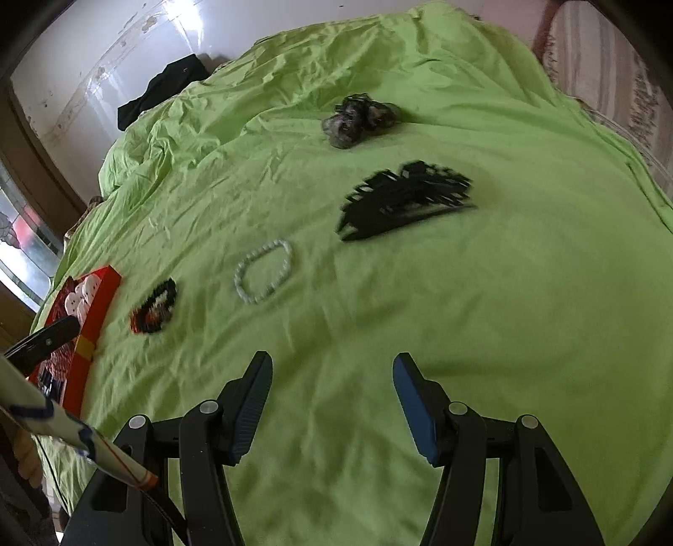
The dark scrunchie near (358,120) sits 26.6 centimeters from the camera.
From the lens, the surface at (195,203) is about 32.4 centimeters away.
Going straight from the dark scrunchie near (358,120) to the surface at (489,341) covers 28.2 centimeters.
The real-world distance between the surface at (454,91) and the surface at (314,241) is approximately 28.5 centimeters.
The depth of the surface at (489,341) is 12.3 centimeters.
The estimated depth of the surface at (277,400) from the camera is 14.2 centimeters.
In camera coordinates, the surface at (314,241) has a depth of 21.1 centimeters.
